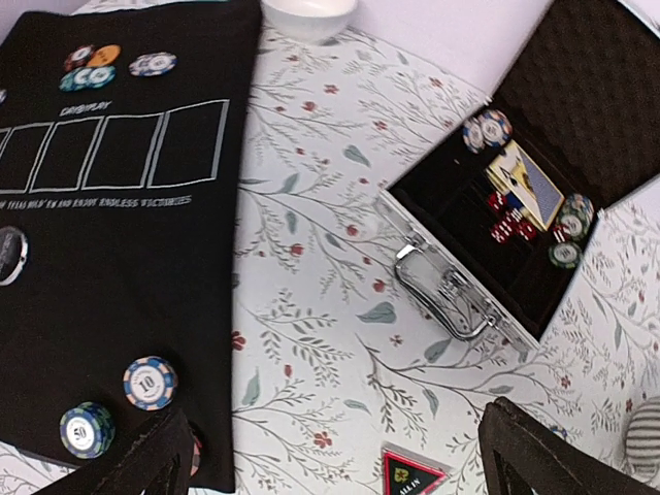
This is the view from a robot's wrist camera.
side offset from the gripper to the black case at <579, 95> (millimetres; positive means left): -254
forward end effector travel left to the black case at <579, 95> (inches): 9.9
